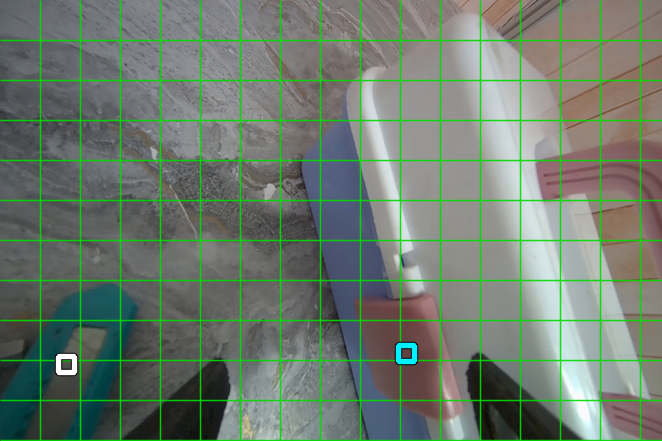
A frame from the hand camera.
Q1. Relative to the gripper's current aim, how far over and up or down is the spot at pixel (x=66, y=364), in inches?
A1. left: 4.2, then up: 0.1

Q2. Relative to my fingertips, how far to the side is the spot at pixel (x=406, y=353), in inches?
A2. right: 1.1

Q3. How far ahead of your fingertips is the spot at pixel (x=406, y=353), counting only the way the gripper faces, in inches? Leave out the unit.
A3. 0.7

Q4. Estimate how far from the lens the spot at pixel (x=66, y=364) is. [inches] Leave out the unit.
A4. 3.7

